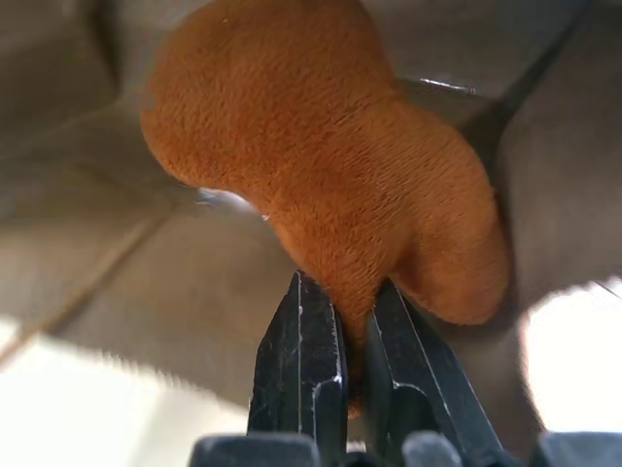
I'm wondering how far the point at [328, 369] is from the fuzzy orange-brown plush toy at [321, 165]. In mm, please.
Around 41mm.
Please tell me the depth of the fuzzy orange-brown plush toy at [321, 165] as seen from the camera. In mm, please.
80mm or so.
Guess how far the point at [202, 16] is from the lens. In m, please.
Close to 0.078m.
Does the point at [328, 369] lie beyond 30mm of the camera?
yes
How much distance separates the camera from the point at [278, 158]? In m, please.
The point at [278, 158] sits about 0.080m away.
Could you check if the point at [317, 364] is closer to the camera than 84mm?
yes
